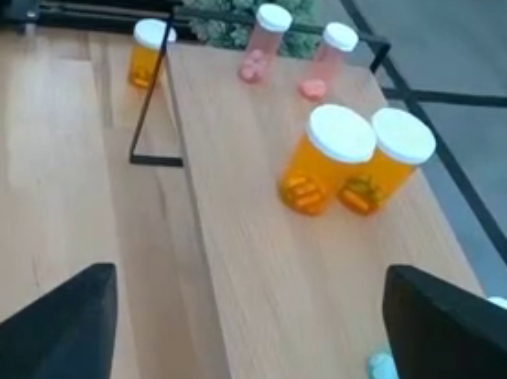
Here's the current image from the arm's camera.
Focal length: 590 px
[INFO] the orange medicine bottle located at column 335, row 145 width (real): 4cm
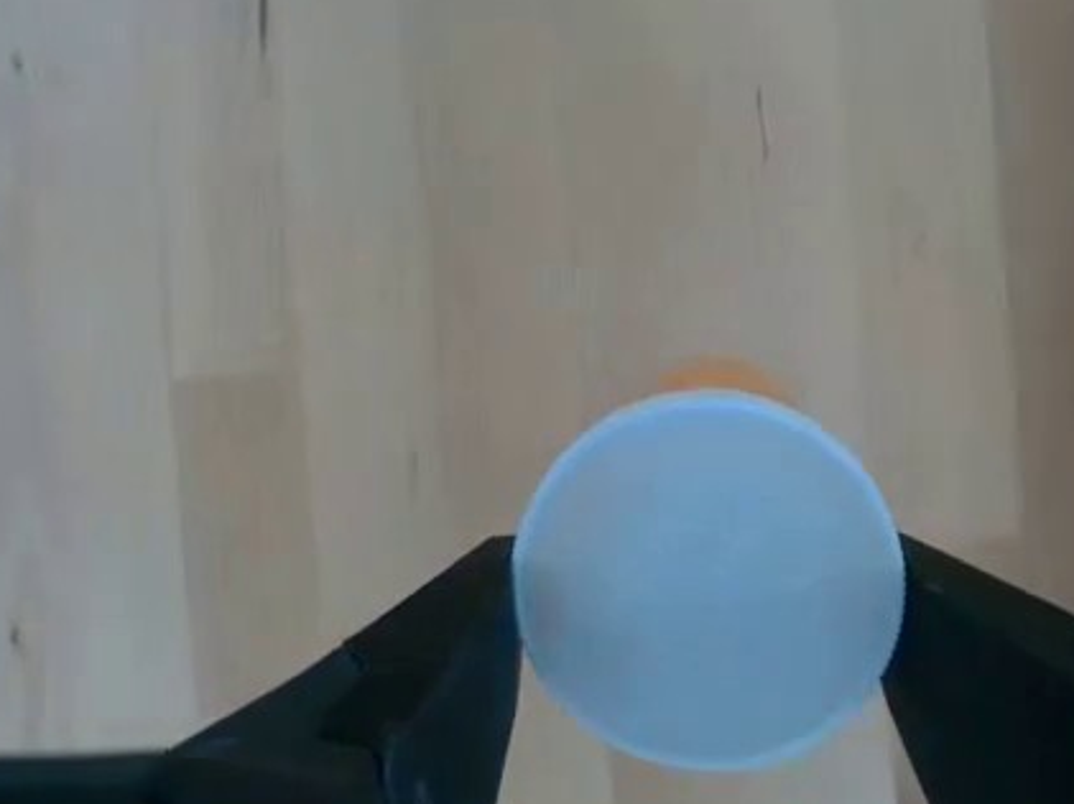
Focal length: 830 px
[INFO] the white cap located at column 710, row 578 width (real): 4cm
